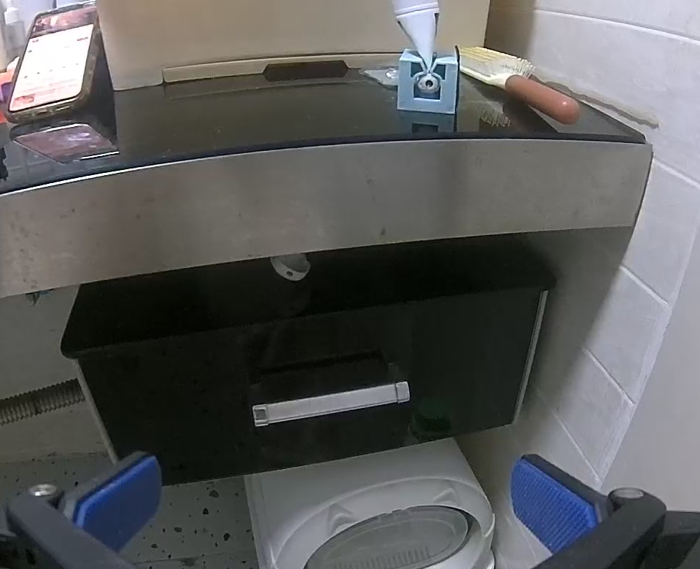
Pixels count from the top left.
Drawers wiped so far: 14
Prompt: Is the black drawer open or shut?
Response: Shut

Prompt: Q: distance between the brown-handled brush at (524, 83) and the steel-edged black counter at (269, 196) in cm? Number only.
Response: 22.0

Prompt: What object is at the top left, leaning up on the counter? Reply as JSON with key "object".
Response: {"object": "phone"}

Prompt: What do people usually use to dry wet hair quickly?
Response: A hair dryer

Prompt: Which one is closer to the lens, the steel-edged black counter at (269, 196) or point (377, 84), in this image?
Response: steel-edged black counter at (269, 196)

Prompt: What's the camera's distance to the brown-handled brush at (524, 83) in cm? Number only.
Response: 38.6

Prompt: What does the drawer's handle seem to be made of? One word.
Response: Metal

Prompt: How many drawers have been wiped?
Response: 14 drawers have been wiped so far.

